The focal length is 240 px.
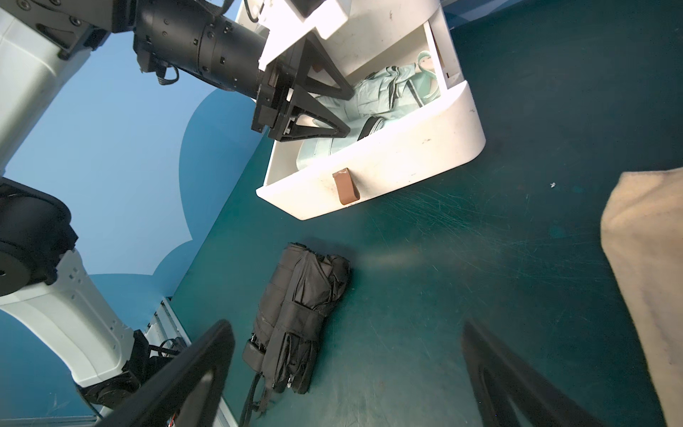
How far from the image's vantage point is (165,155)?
0.70 metres

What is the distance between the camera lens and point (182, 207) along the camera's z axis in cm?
73.7

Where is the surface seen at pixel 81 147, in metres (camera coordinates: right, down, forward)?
(-0.632, -0.125, 0.579)

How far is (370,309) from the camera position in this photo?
12.21 inches

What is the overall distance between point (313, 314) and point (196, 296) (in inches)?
18.68

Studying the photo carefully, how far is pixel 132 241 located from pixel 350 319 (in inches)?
26.63

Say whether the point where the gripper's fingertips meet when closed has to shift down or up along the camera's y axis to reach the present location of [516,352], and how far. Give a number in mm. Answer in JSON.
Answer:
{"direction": "down", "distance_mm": 72}

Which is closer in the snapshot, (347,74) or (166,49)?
(166,49)

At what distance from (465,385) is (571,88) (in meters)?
0.34

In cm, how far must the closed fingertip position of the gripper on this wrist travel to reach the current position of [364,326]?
23.2

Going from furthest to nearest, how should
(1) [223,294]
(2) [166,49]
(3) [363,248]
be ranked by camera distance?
(1) [223,294] → (3) [363,248] → (2) [166,49]

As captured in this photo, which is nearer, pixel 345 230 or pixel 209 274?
pixel 345 230

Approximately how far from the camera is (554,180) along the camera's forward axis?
0.26m

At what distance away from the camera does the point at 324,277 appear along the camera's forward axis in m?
0.31

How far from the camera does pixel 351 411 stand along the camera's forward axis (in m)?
0.27

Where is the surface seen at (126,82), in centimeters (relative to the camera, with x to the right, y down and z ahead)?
(-57.0, -29.7, 63.1)

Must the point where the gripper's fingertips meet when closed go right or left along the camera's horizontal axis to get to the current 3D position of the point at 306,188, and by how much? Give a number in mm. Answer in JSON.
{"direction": "left", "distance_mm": 45}

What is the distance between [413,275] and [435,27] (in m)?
0.27

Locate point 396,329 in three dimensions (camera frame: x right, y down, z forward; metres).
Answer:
(0.065, 0.137, 0.280)

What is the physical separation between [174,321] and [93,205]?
1.104ft

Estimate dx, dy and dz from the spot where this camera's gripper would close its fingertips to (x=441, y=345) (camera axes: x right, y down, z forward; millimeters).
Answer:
(103, 86, 151)

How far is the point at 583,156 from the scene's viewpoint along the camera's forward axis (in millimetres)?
250

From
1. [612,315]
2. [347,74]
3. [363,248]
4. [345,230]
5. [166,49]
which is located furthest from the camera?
[345,230]

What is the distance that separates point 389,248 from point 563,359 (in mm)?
192

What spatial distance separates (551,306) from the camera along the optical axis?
21.2 cm

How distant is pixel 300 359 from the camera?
29.5cm
